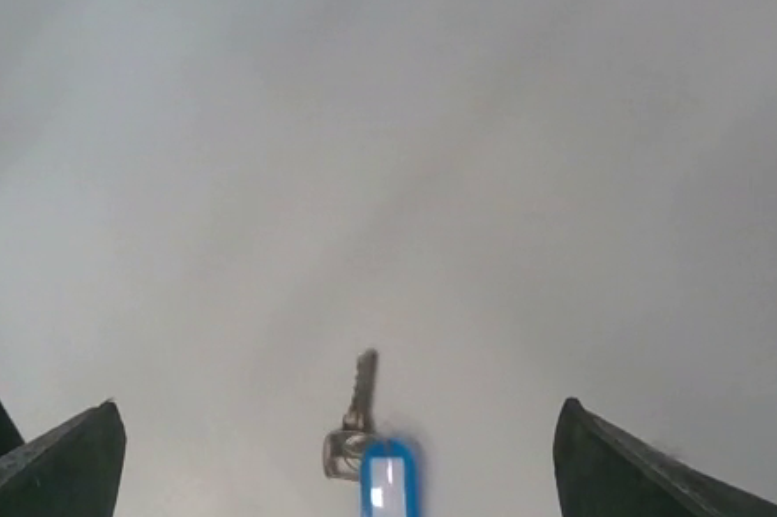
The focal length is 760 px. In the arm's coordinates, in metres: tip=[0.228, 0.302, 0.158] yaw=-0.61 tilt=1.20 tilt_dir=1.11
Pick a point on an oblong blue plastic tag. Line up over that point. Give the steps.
Oblong blue plastic tag: pixel (387, 502)
Going straight down, the gripper lands at: (476, 486)
Gap right in the image: about -0.033 m
Gap up in the image: about -0.005 m
Image right, in the arm's axes = (cos(yaw), sin(yaw)) = (cos(-0.61), sin(-0.61)) = (0.820, -0.573)
Image up, in the arm's axes = (-sin(yaw), cos(yaw)) = (0.573, 0.820)
Move = gap right * image right + gap up * image up = -0.033 * (0.820, -0.573) + (-0.005) * (0.573, 0.820) = (-0.030, 0.015) m
New position = tip + move = (0.228, 0.302) + (-0.030, 0.015) = (0.198, 0.317) m
Length of the move = sqrt((-0.030)^2 + 0.015^2) = 0.034 m
Lined up before the move (within 0.02 m)? 0.034 >= 0.02, so no
